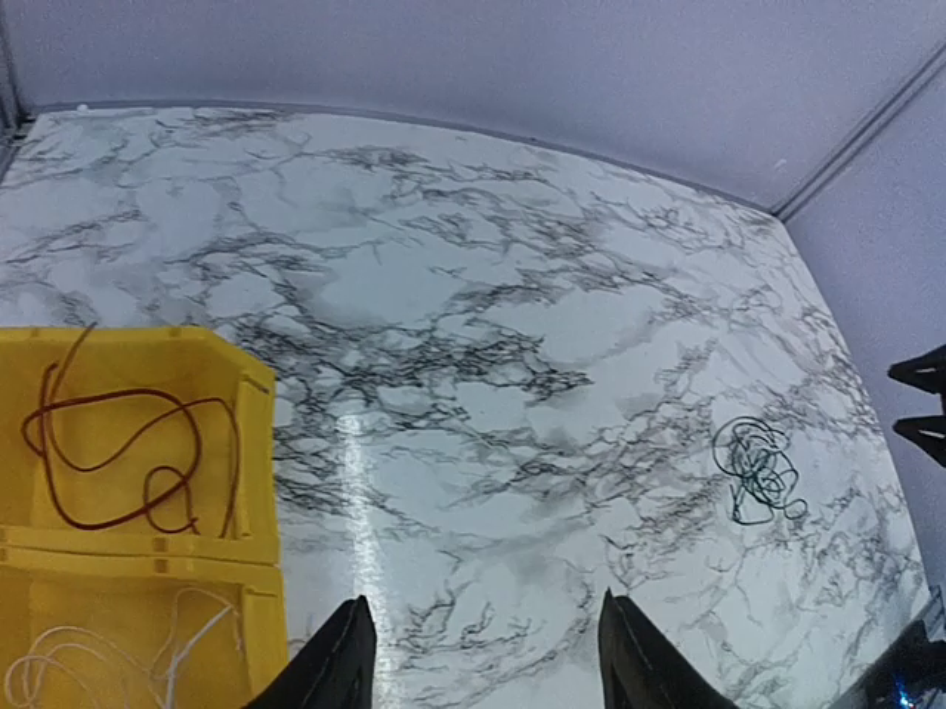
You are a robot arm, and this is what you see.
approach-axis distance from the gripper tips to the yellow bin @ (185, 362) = 6 inches
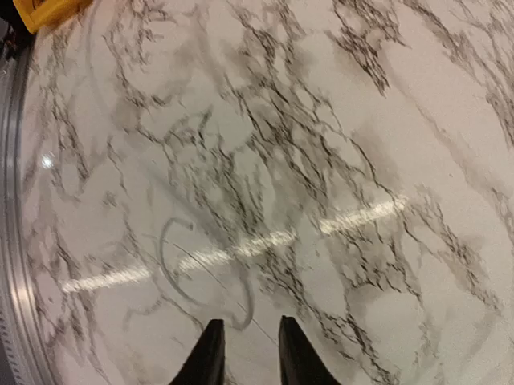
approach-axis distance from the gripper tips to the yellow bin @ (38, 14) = 11 inches
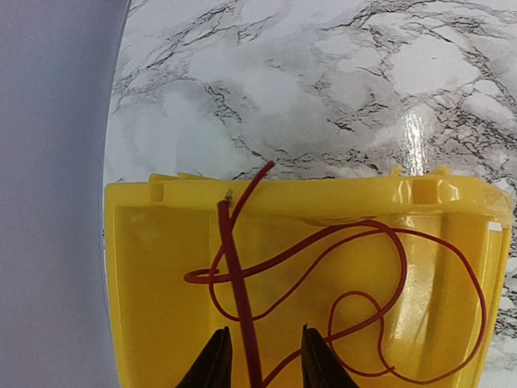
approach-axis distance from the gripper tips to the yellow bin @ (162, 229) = 2 inches
